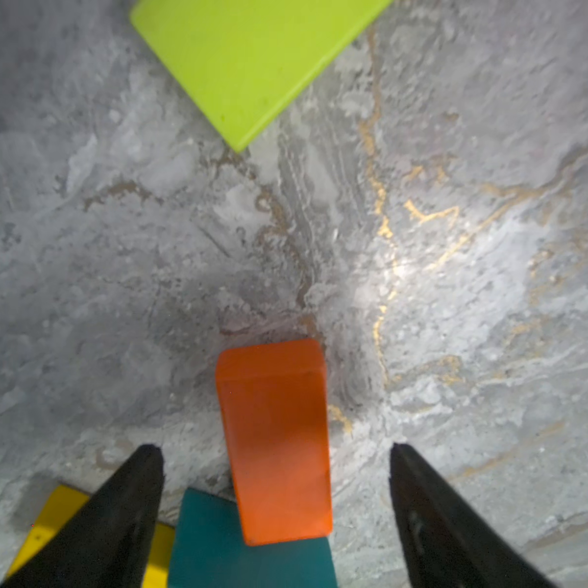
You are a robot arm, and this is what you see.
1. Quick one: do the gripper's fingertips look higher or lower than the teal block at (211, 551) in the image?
higher
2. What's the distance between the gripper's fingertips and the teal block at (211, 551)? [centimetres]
4 centimeters
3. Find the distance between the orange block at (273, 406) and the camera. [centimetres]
9 centimeters
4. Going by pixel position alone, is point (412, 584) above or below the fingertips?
below
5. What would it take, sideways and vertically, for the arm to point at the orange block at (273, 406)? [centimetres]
0 centimeters to the left, then 2 centimeters up
